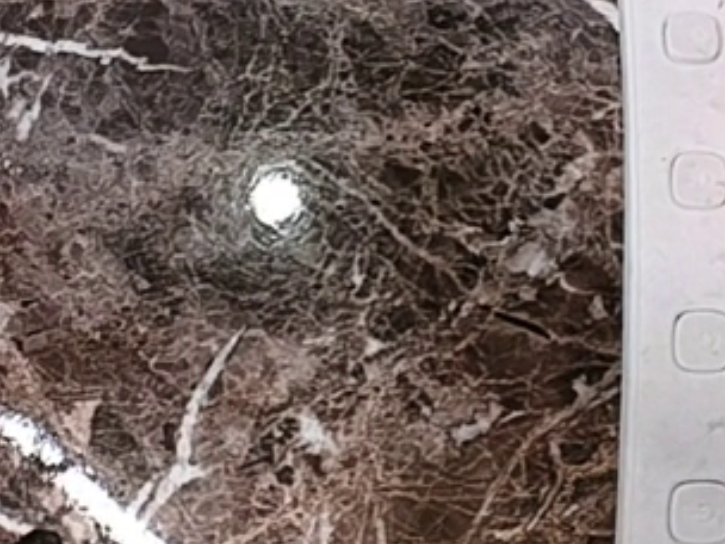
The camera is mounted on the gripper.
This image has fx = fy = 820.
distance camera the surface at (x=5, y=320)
It's roughly 10.7 inches from the lens.
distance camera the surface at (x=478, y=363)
It's roughly 9.0 inches from the lens.
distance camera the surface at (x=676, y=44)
It's roughly 8.1 inches from the lens.
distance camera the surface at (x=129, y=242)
It's roughly 10.5 inches from the lens.
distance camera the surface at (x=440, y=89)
It's roughly 10.0 inches from the lens.
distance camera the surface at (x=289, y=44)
It's roughly 10.7 inches from the lens.
